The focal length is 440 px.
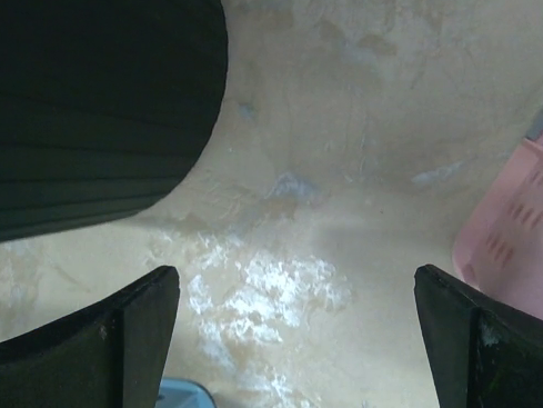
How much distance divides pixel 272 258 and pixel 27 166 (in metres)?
0.12

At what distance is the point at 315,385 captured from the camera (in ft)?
0.72

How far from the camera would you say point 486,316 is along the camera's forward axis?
92mm

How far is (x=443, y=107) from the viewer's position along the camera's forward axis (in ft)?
0.64

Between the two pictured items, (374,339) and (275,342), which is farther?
(275,342)

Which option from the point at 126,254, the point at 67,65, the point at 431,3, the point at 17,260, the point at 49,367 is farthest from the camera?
the point at 17,260

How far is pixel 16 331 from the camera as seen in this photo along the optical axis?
307 mm

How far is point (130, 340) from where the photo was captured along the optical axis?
109mm

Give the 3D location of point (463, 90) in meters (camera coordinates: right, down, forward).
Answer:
(0.085, -0.050, 0.190)

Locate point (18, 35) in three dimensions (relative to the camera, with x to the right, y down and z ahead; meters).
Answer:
(-0.068, -0.045, 0.122)

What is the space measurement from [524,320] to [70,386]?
9.3 cm

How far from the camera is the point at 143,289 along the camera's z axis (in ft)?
0.39

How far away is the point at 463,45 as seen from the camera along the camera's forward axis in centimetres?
19.0

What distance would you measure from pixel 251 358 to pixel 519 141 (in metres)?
0.17

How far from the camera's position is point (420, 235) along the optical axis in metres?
0.20

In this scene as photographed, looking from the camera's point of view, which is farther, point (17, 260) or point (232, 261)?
point (17, 260)

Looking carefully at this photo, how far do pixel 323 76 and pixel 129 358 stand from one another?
16.0cm

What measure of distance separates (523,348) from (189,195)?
199 mm

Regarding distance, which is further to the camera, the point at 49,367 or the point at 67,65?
the point at 67,65

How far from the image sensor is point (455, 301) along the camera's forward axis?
0.11 m

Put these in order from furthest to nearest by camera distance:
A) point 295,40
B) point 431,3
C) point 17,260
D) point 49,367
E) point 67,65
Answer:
point 17,260 → point 295,40 → point 431,3 → point 67,65 → point 49,367

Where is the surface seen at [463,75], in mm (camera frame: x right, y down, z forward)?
(85, -57, 190)
